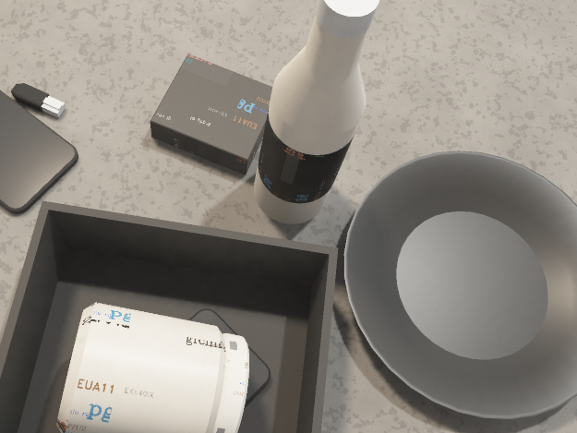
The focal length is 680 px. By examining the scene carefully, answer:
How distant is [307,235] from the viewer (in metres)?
0.54

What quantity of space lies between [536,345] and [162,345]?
0.29 meters

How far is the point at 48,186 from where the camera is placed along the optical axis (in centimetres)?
52.6

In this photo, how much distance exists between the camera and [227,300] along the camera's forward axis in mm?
511

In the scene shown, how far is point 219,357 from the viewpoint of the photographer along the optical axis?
407 mm

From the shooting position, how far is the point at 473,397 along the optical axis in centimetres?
49.1

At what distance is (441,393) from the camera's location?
0.49 metres

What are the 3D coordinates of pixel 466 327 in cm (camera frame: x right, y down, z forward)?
(13.6, 8.4, 52.7)

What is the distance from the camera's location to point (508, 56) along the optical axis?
25.31 inches

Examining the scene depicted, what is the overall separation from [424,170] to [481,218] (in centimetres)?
6.2

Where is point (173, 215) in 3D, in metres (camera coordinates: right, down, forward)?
(-0.091, -0.001, 0.536)

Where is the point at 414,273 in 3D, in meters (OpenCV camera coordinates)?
(0.099, 0.045, 0.539)

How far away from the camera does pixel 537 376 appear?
1.670 feet

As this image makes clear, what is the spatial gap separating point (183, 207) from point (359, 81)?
0.643 feet

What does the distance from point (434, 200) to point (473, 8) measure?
0.22 m

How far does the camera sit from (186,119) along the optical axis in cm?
54.1

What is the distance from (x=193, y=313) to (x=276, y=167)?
0.414 feet
